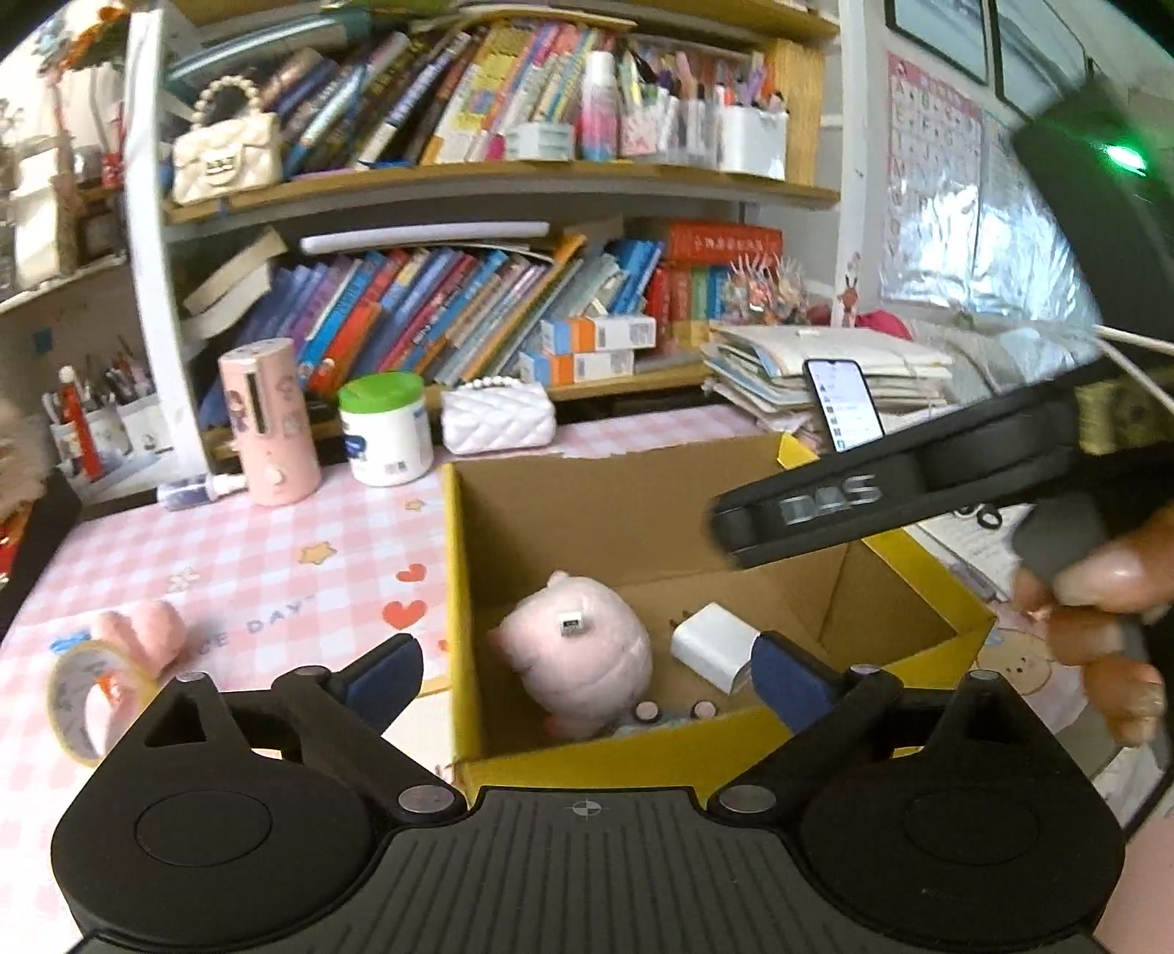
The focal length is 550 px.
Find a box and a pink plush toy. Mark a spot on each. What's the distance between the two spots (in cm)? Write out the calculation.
Box: pixel (572, 336), depth ~ 68.4 cm
Pink plush toy: pixel (577, 643), depth ~ 26.8 cm
Difference in the image plane ~ 28.8 cm
Depth difference = 68.4 - 26.8 = 41.6 cm
Total distance = sqrt(difference in the image plane**2 + depth difference**2) = sqrt(28.8**2 + 41.6**2) = 50.6 cm
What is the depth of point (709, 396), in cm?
78.4
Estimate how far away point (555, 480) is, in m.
0.353
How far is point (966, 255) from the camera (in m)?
1.248
